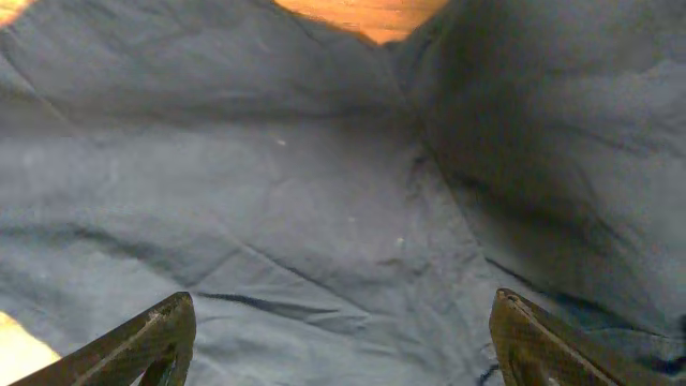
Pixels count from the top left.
Tell me the distance from the viewpoint to the point at <510, 277>. 10.5 inches.
I'd like the distance from the camera to the point at <547, 343>. 2.8 inches.
Distance of the point at <169, 317> from the lens? 3.2 inches.
Tell me the distance between the point at <239, 241> and the point at <510, 277>. 8.2 inches.
What's the z-distance of the point at <239, 241> from the camera? 10.1 inches.
Quick one: depth of the point at <438, 62>? 10.7 inches.
How far is the point at <547, 343> from the point at <438, 62>? 9.6 inches.
